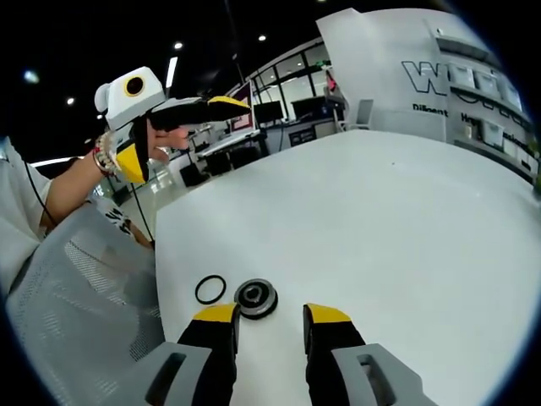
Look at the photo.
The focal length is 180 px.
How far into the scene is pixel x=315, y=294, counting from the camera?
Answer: ~16.5cm
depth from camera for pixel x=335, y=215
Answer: ~26.9cm
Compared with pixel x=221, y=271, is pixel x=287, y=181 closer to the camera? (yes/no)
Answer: No
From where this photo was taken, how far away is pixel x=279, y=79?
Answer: ~319.4cm
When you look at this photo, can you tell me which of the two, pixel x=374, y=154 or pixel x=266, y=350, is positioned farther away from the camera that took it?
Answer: Pixel x=374, y=154
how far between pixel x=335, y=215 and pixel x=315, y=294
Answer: ~14.3cm
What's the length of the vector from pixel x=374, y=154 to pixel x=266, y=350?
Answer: ~58.5cm
